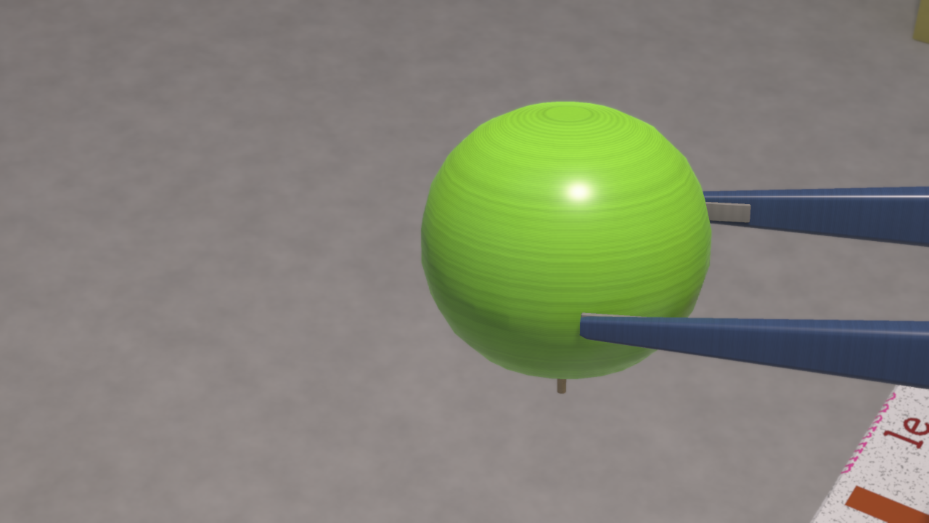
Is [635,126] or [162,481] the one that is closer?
[635,126]

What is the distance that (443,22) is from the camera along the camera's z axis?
297.1cm

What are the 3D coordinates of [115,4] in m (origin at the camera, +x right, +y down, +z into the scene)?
(-0.654, -0.480, 2.986)

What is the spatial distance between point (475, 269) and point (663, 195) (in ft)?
0.162

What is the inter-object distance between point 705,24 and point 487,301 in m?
2.683

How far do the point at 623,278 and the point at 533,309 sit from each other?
0.023 m

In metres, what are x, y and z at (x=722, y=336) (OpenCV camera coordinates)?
(0.060, 0.018, 0.374)

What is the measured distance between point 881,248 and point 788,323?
2120 millimetres

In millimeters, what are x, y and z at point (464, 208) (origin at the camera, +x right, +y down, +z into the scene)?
(0, -13, 393)

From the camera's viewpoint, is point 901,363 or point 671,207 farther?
point 671,207

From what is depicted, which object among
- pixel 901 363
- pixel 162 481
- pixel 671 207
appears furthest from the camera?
pixel 162 481

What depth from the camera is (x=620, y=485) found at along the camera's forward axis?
6.493ft

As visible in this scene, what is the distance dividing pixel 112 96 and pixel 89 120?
8.4 centimetres

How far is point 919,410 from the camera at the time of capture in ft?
2.839

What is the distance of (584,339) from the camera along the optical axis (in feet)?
1.280

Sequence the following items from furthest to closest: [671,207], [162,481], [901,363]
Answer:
[162,481] → [671,207] → [901,363]

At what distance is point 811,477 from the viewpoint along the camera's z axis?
200.1 cm

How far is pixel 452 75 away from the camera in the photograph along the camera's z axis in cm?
280.6

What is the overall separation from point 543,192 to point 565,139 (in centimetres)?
1.7

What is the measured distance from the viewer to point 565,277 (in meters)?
0.382

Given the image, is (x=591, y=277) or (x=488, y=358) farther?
(x=488, y=358)

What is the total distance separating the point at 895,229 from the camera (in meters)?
0.444

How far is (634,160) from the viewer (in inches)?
15.39
